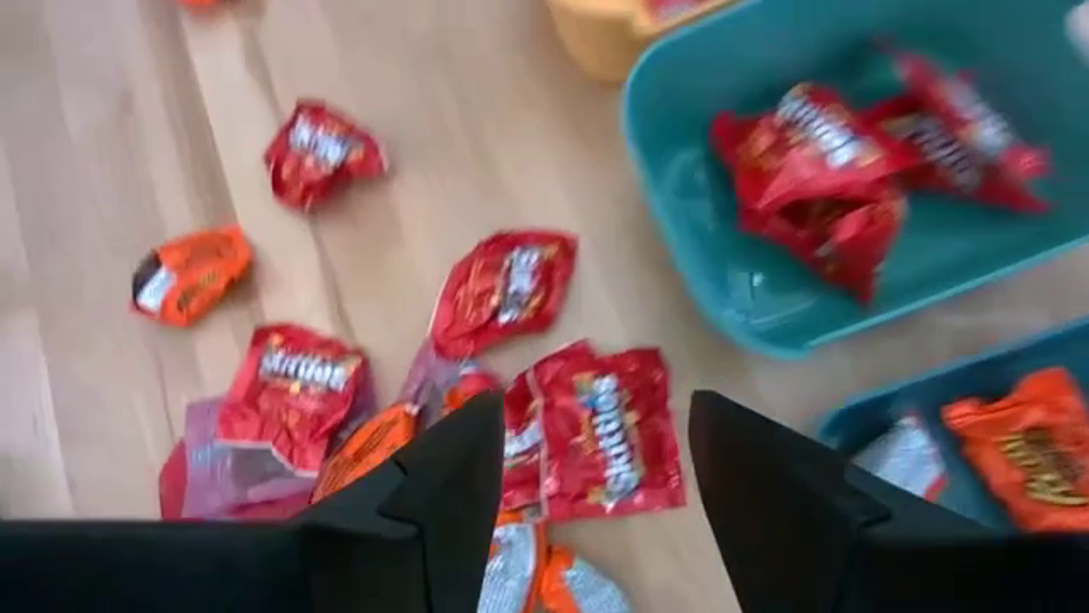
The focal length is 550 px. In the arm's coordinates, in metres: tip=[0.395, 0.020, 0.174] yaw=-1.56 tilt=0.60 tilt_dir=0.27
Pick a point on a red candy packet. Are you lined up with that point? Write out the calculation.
Red candy packet: at (504, 290)
Going straight down, the gripper lands at: (627, 420)
Gap right in the image ~ -0.060 m
Gap up in the image ~ 0.066 m
Image right, in the arm's axes = (cos(yaw), sin(yaw)) = (cos(-1.56), sin(-1.56)) = (0.011, -1.000)
Image up, in the arm's axes = (-sin(yaw), cos(yaw)) = (1.000, 0.011)
Move = gap right * image right + gap up * image up = -0.060 * (0.011, -1.000) + 0.066 * (1.000, 0.011) = (0.065, 0.061) m
New position = tip + move = (0.395, 0.020) + (0.065, 0.061) = (0.460, 0.081) m
Length of the move = sqrt(0.065**2 + 0.061**2) = 0.089 m
Lined up (within 0.02 m)? 0.089 >= 0.02, so no
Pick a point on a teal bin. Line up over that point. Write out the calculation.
Teal bin: at (727, 62)
Going straight down, the gripper lands at: (627, 420)
Gap right in the image ~ 0.053 m
Gap up in the image ~ 0.162 m
Image right, in the arm's axes = (cos(yaw), sin(yaw)) = (cos(-1.56), sin(-1.56)) = (0.011, -1.000)
Image up, in the arm's axes = (-sin(yaw), cos(yaw)) = (1.000, 0.011)
Move = gap right * image right + gap up * image up = 0.053 * (0.011, -1.000) + 0.162 * (1.000, 0.011) = (0.163, -0.051) m
New position = tip + move = (0.395, 0.020) + (0.163, -0.051) = (0.558, -0.031) m
Length of the move = sqrt(0.163**2 + (-0.051)**2) = 0.171 m
Lined up before the move (within 0.02 m)? 0.171 >= 0.02, so no
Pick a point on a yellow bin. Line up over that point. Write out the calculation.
Yellow bin: at (606, 28)
Going straight down, the gripper lands at: (627, 420)
Gap right in the image ~ -0.002 m
Gap up in the image ~ 0.180 m
Image right, in the arm's axes = (cos(yaw), sin(yaw)) = (cos(-1.56), sin(-1.56)) = (0.011, -1.000)
Image up, in the arm's axes = (-sin(yaw), cos(yaw)) = (1.000, 0.011)
Move = gap right * image right + gap up * image up = -0.002 * (0.011, -1.000) + 0.180 * (1.000, 0.011) = (0.180, 0.004) m
New position = tip + move = (0.395, 0.020) + (0.180, 0.004) = (0.575, 0.024) m
Length of the move = sqrt(0.180**2 + 0.004**2) = 0.180 m
Lined up before the move (within 0.02 m)? 0.180 >= 0.02, so no
